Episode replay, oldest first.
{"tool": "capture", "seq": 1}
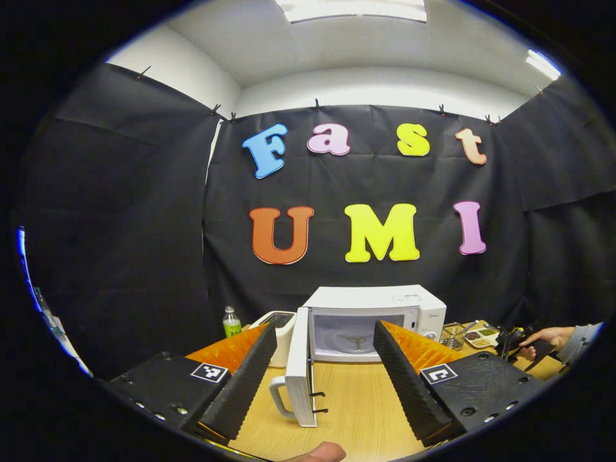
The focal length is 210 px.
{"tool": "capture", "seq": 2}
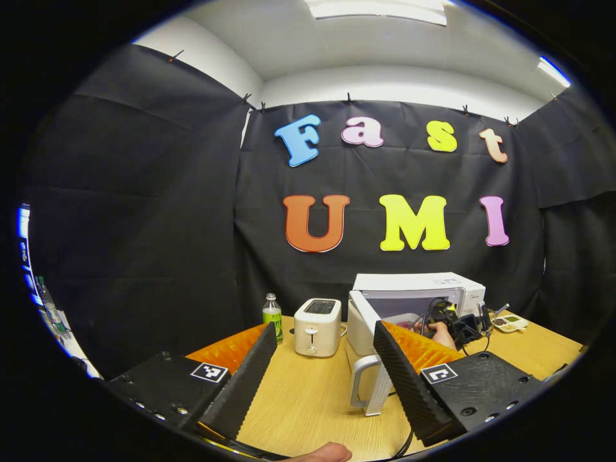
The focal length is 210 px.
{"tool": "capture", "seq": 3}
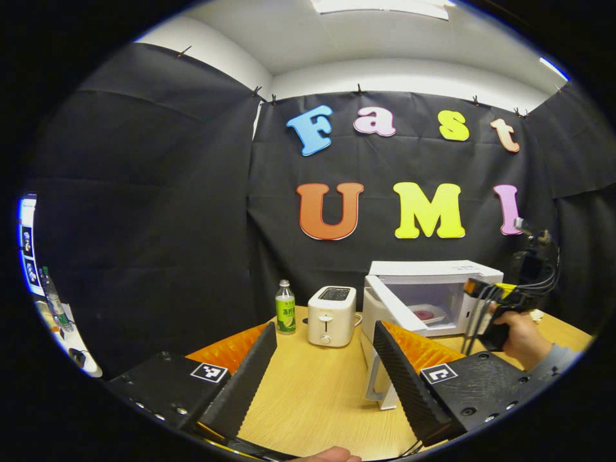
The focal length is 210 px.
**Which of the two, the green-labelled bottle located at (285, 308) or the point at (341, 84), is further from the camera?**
In this photo, of the green-labelled bottle located at (285, 308) and the point at (341, 84), the more distant one is the point at (341, 84).

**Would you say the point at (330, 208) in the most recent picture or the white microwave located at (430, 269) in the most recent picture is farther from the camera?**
Of the point at (330, 208) in the most recent picture and the white microwave located at (430, 269) in the most recent picture, the more remote from the camera is the point at (330, 208) in the most recent picture.

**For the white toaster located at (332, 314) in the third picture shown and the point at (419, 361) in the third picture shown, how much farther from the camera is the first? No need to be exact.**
The extra depth of the white toaster located at (332, 314) in the third picture shown over the point at (419, 361) in the third picture shown is 41 cm.

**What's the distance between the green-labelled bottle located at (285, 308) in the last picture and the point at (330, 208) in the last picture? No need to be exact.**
The segment joining the green-labelled bottle located at (285, 308) in the last picture and the point at (330, 208) in the last picture has a length of 57 cm.

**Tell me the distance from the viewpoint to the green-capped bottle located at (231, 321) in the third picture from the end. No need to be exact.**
The photo places the green-capped bottle located at (231, 321) in the third picture from the end at a depth of 58 cm.

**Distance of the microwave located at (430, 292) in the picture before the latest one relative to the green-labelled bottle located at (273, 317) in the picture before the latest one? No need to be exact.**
A straight line from the green-labelled bottle located at (273, 317) in the picture before the latest one to the microwave located at (430, 292) in the picture before the latest one would be 49 cm long.

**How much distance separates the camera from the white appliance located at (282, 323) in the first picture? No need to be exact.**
The depth of the white appliance located at (282, 323) in the first picture is 58 cm.

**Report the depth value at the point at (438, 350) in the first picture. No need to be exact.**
The point at (438, 350) in the first picture lies at roughly 8 cm from the camera.

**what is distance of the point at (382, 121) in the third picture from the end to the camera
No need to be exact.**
The scene depth at the point at (382, 121) in the third picture from the end is 94 cm.

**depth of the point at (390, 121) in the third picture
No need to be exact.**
Relative to the camera, the point at (390, 121) in the third picture sits at a depth of 90 cm.

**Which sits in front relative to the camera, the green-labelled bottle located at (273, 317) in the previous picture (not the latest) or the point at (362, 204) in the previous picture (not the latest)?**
Between the green-labelled bottle located at (273, 317) in the previous picture (not the latest) and the point at (362, 204) in the previous picture (not the latest), the one more in the foreground is the green-labelled bottle located at (273, 317) in the previous picture (not the latest).

